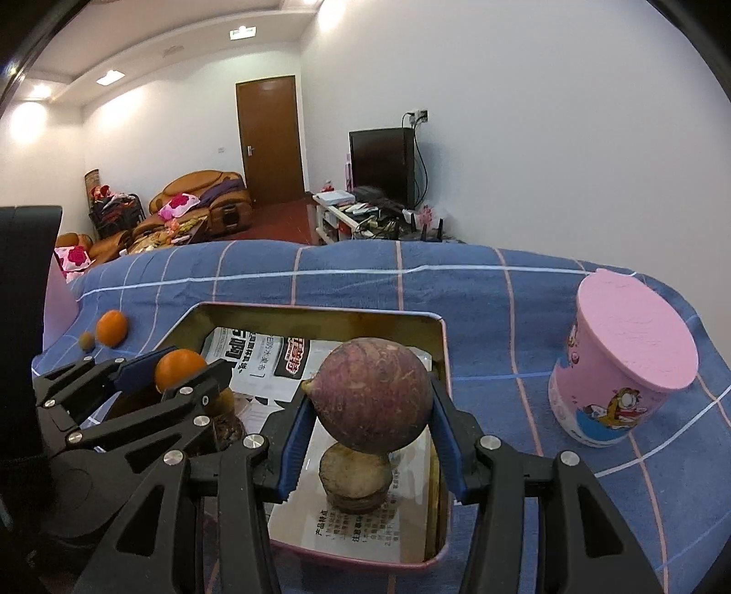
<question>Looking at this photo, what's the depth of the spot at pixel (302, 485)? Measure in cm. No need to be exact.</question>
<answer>Approximately 13 centimetres.</answer>
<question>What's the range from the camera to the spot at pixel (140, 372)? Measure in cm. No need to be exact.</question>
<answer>Approximately 13 centimetres.</answer>
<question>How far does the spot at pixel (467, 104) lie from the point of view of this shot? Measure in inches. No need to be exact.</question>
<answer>Approximately 36 inches.</answer>
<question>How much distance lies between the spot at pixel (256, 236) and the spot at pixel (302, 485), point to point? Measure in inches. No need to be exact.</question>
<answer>Approximately 122 inches.</answer>
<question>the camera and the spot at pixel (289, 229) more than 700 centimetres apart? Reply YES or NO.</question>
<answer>NO.</answer>
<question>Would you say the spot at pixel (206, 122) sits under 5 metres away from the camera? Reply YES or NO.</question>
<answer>YES.</answer>
